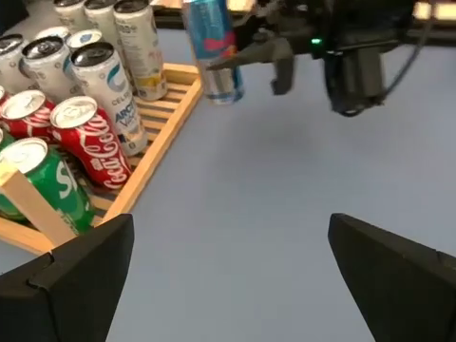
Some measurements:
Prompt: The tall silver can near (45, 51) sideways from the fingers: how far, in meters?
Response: left by 0.200 m

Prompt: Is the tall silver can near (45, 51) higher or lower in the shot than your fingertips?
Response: higher

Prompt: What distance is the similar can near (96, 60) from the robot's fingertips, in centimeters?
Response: 30.4 cm

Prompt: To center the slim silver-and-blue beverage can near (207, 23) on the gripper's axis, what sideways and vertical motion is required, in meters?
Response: left by 0.006 m, up by 0.093 m

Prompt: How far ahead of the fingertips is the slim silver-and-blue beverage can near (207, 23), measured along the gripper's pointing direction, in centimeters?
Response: 25.8 cm

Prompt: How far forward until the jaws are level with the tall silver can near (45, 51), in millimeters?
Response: 296 mm

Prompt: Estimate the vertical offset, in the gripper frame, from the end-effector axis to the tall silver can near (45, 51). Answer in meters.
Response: up by 0.067 m

